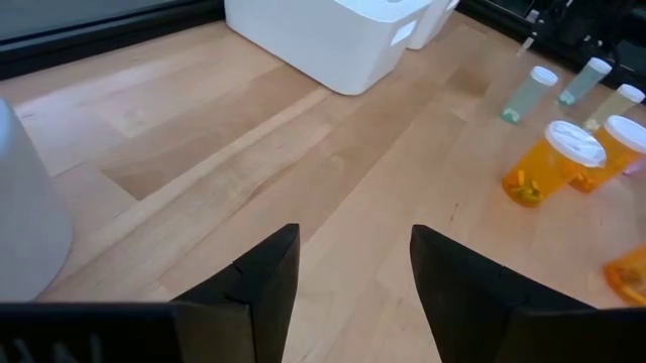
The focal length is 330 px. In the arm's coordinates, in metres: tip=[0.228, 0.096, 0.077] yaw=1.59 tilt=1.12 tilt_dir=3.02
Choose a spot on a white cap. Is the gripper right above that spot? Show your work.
White cap: at (568, 137)
Going straight down, the gripper lands at: (299, 330)
Gap right in the picture ≈ 0.189 m
Gap up in the picture ≈ 0.137 m
Picture right, in the arm's axes = (cos(yaw), sin(yaw)) = (cos(1.59), sin(1.59)) = (-0.019, 1.000)
Picture up, in the arm's axes = (-sin(yaw), cos(yaw)) = (-1.000, -0.019)
Move = gap right × picture right + gap up × picture up = 0.189 × (-0.019, 1.000) + 0.137 × (-1.000, -0.019) = (-0.141, 0.186) m
New position = tip + move = (0.228, 0.096) + (-0.141, 0.186) = (0.087, 0.282) m
Distance to move = √((-0.141)² + 0.186²) = 0.233 m
Lined up (within 0.02 m)? 0.233 ≥ 0.02, so no
